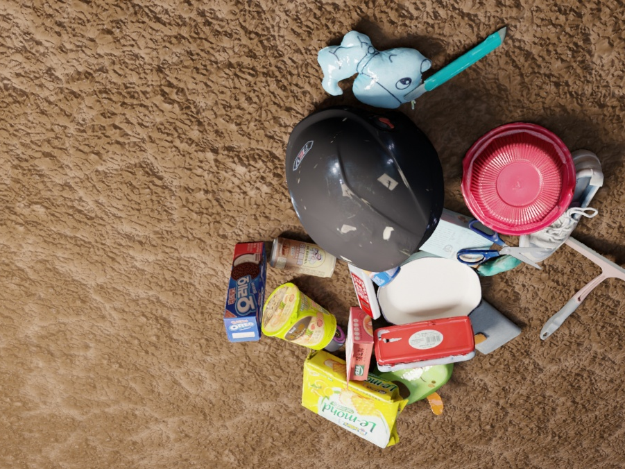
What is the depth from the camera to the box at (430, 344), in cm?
129.3
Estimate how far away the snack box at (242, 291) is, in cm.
112.8
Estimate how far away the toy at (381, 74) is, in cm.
97.8
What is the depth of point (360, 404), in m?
1.335
